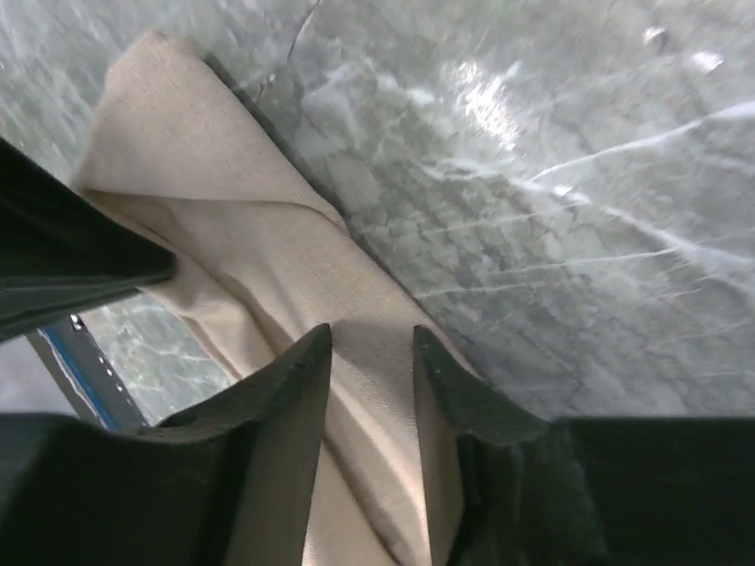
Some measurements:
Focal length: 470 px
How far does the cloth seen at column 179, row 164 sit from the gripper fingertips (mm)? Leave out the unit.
93
